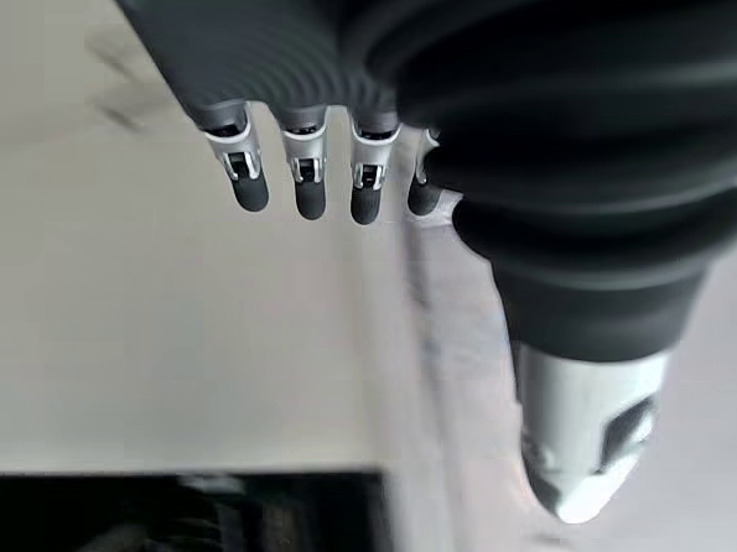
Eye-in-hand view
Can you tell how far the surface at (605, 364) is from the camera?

It's about 10.0 centimeters away.

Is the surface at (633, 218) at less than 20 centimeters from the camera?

Yes.

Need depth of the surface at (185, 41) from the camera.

8.3 centimeters, roughly.

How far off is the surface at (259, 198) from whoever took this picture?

It's 21.1 centimeters away.

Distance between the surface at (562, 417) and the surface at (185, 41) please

Approximately 13.8 centimeters.

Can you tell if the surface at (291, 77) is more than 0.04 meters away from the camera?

Yes.

